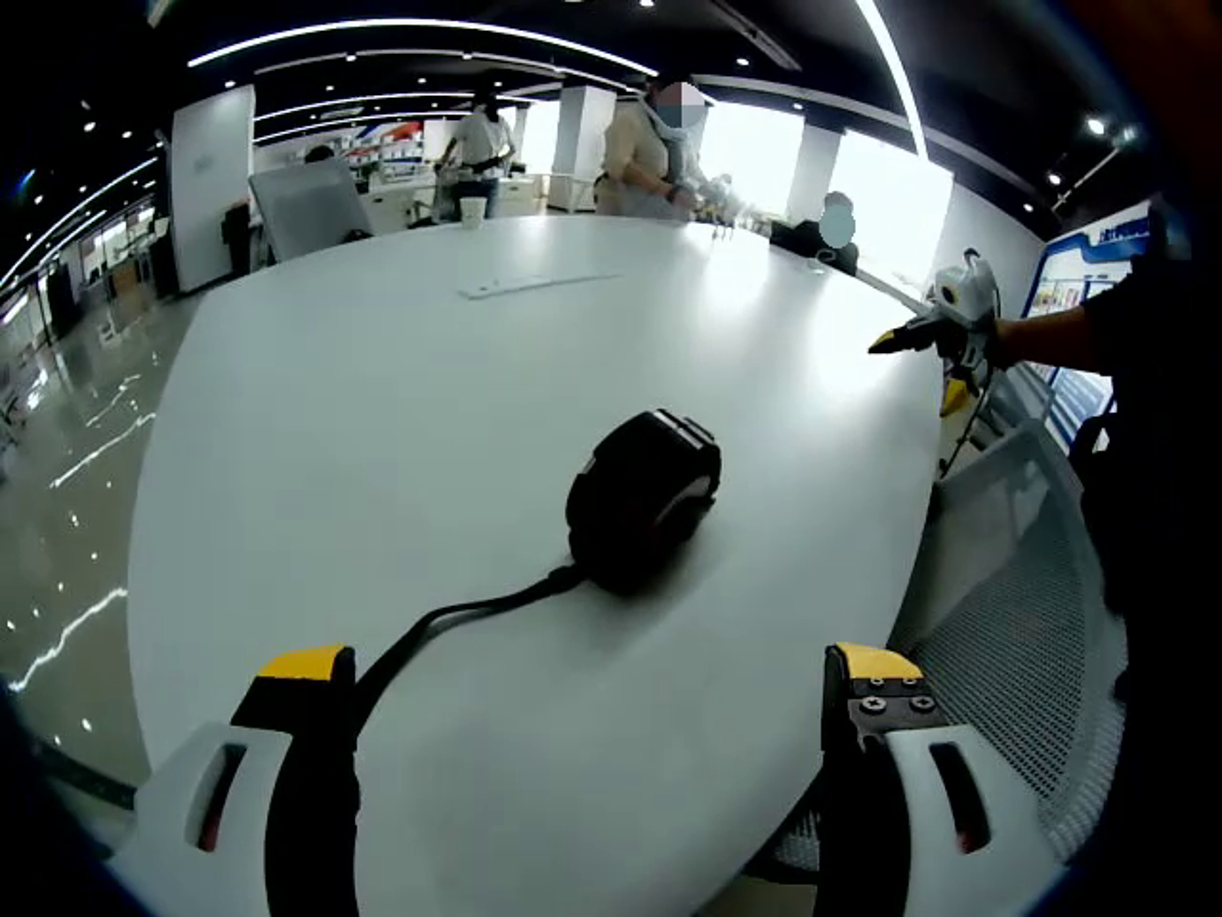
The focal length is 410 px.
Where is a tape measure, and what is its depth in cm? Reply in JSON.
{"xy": [646, 497], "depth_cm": 17.9}
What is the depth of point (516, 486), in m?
0.268
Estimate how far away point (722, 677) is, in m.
0.189
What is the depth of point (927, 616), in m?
0.237
